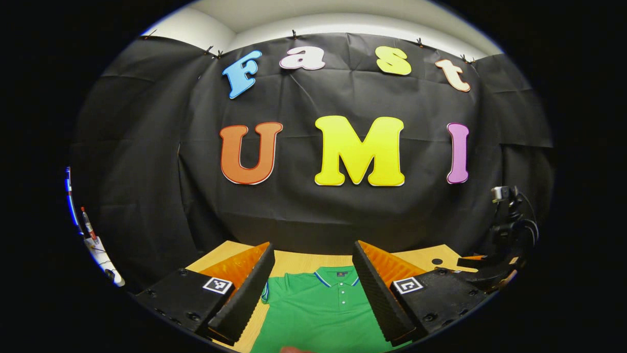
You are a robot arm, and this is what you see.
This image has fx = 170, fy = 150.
Question: How far does the collar near <339, 275> lie from the point of view of this shot in cm? Number only.
Answer: 44.7

Question: depth from camera for pixel <187, 116>
I need it in cm. Number only.
Answer: 59.4

Question: distance between pixel <366, 128> and the collar near <339, 275> in cm? Number only.
Answer: 60.1

